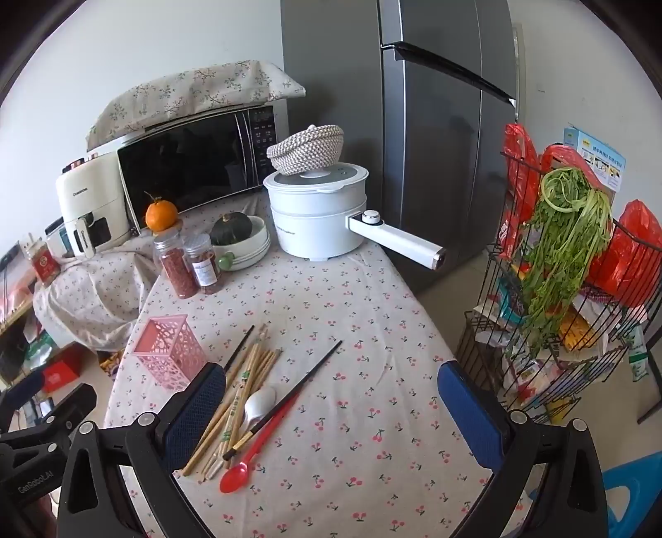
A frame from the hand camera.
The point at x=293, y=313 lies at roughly 38.0 cm from the camera.
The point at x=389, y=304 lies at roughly 39.0 cm from the camera.
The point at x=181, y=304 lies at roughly 39.1 cm from the camera.
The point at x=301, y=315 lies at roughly 37.7 cm from the camera.
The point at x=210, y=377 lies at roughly 8.9 cm from the camera.
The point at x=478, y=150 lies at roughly 63.2 cm from the camera.
